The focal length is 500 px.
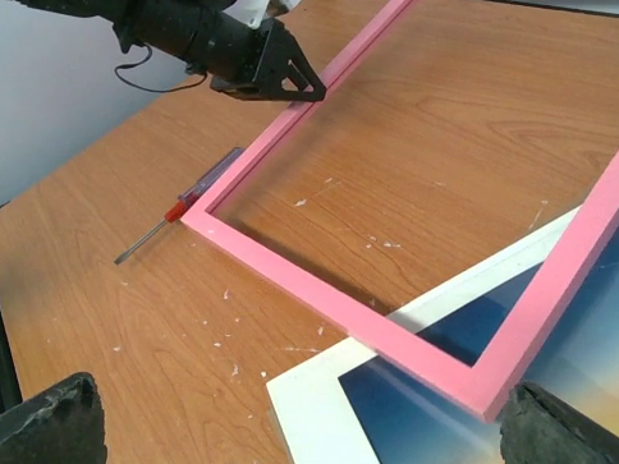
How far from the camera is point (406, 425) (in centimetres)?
32.3

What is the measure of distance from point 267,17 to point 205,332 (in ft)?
1.02

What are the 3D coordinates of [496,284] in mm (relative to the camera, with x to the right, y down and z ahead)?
(136, 38, 367)

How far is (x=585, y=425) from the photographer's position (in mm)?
75

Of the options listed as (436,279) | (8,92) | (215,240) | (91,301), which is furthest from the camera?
(8,92)

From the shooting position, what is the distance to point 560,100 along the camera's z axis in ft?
1.56

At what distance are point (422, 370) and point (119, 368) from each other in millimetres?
275

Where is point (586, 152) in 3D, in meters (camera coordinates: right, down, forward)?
(0.233, -0.067, 0.424)

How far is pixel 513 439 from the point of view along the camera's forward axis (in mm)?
92

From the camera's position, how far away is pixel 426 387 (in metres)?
0.34

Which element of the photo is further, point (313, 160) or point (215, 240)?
point (313, 160)

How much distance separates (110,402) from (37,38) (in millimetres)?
593

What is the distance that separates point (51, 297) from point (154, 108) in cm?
36.1

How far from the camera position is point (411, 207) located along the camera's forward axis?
1.477ft

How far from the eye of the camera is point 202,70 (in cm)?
46.3

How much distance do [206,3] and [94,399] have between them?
415 mm

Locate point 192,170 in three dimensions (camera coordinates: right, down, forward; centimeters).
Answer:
(-14.6, -7.7, 62.0)

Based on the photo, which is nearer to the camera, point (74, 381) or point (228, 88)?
point (74, 381)

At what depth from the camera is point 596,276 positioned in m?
0.34

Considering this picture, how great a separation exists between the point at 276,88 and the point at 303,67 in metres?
0.05

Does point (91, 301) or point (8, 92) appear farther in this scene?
point (8, 92)

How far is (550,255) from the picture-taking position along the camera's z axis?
1.028 ft

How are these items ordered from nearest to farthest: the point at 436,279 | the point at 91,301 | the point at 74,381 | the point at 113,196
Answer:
1. the point at 74,381
2. the point at 436,279
3. the point at 91,301
4. the point at 113,196
